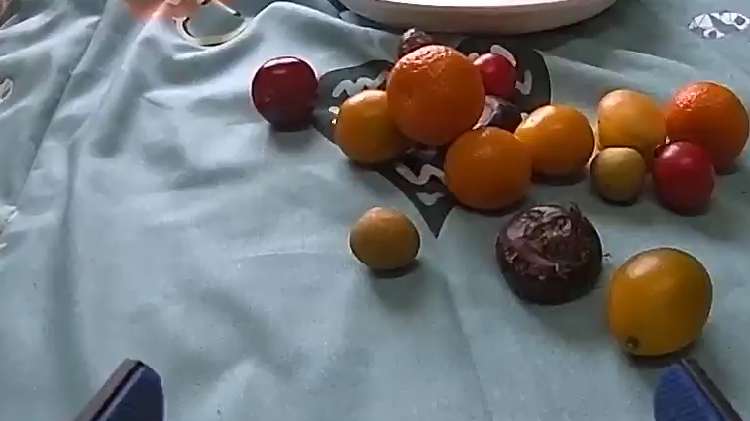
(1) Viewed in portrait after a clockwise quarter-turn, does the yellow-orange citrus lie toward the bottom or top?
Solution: bottom
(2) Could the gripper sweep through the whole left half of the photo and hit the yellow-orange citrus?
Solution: no
